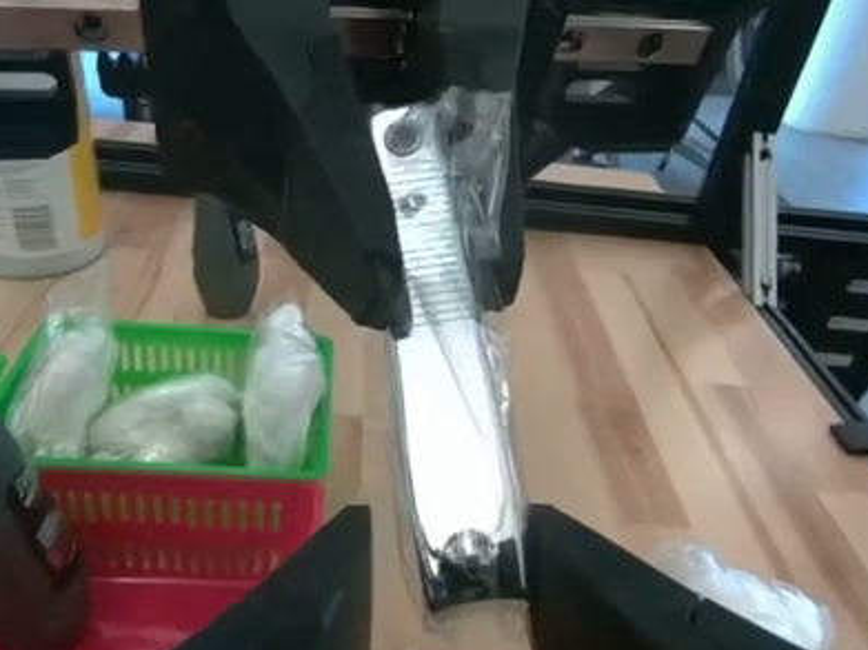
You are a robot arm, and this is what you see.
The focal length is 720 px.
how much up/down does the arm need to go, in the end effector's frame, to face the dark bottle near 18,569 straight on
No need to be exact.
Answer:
3 inches down
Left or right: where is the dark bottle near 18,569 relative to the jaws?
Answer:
left
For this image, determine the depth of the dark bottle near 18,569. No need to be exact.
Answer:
roughly 10 inches
